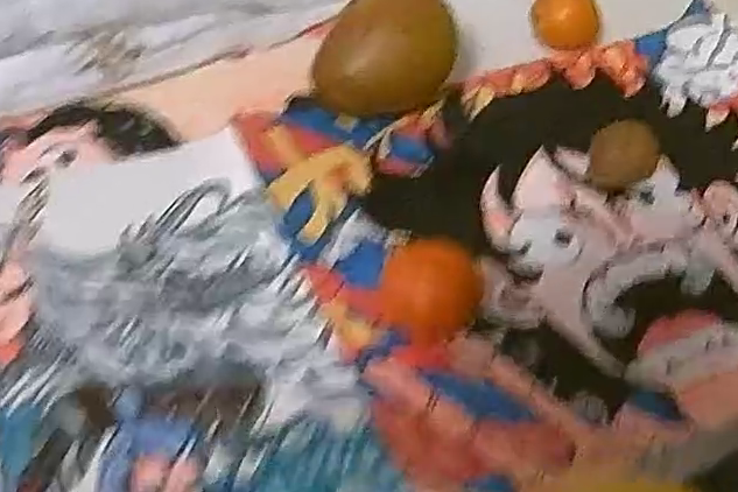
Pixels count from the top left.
To put a marker next to the tiny orange at (567,20) on the side farthest from the small orange fruit at (430,279), should it go on the right or left of the tiny orange at (567,20) in the photo?
(A) left (B) right
B
If the hand sits mid-frame, which side of it, right or left, has less room to spare because of the tiny orange at (567,20)?
(A) right (B) left
A
If a scanner read the photo column by column starting from the right, which would it reach first: the cartoon poster at (95,367) or the large brown fruit at (392,47)?
(A) the cartoon poster (B) the large brown fruit
B
To reach the cartoon poster at (95,367) starting at the small orange fruit at (430,279), which would be the wrong way to move in the image, left or right?
(A) right (B) left
A
